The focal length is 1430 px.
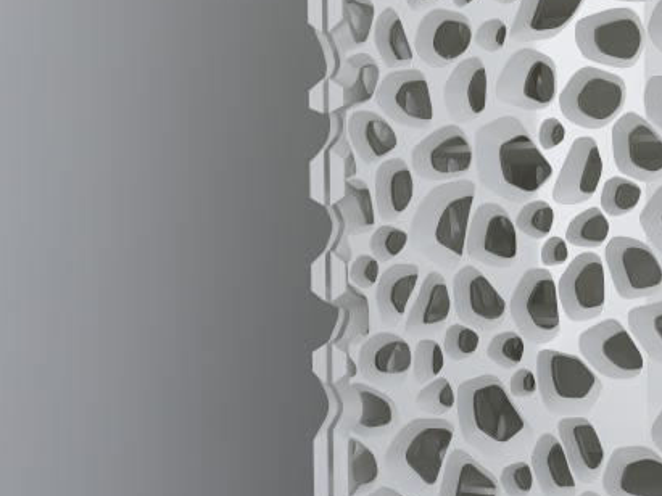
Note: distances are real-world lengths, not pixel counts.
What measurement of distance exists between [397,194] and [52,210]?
49.3 inches

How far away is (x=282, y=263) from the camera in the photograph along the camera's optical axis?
18.9 feet

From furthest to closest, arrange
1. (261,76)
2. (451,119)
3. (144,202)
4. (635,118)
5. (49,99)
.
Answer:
(261,76)
(144,202)
(49,99)
(451,119)
(635,118)

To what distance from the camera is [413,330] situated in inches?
157

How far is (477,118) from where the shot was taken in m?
3.86

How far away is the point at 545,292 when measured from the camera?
479 centimetres

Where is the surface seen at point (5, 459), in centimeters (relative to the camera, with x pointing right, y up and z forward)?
(-104, -68, 452)

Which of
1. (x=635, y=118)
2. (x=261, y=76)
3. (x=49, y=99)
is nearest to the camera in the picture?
(x=635, y=118)

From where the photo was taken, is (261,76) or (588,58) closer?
(588,58)

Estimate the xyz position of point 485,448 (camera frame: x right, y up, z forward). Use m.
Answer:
(0.42, -0.54, 3.88)

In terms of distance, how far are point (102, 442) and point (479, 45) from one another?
198 centimetres

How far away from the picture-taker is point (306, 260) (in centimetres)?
591

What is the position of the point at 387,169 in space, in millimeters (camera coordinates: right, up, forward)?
(158, 221, 4057)

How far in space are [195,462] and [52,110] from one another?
1454 mm

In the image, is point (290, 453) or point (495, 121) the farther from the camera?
point (290, 453)

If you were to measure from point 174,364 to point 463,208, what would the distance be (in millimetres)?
1247

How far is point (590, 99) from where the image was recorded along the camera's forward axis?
4.69m

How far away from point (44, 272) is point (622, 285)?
77.4 inches

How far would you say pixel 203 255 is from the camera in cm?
536

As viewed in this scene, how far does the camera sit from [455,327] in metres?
3.93

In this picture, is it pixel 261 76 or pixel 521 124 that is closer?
pixel 521 124

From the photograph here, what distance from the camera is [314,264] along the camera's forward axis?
4171mm

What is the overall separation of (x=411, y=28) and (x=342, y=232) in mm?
682
